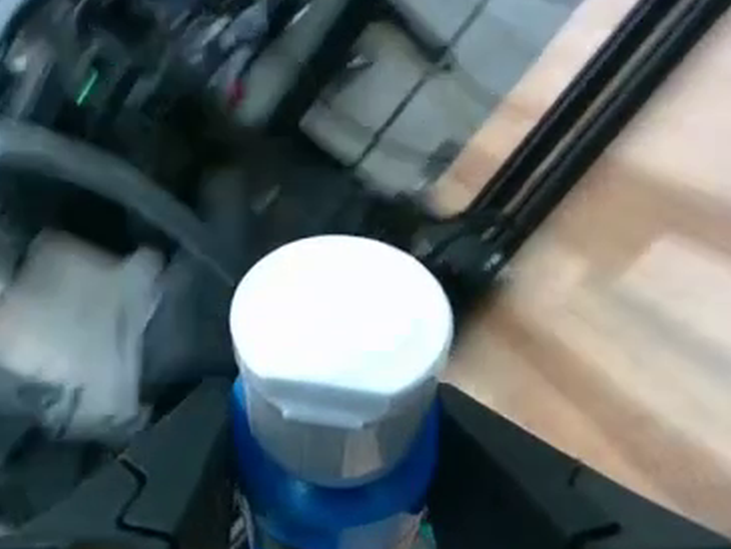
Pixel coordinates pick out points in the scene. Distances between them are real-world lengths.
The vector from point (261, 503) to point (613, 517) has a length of 0.05 meters.
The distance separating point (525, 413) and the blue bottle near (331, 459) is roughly 0.43 meters.
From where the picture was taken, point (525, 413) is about 0.49 meters away.
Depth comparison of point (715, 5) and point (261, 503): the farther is point (715, 5).
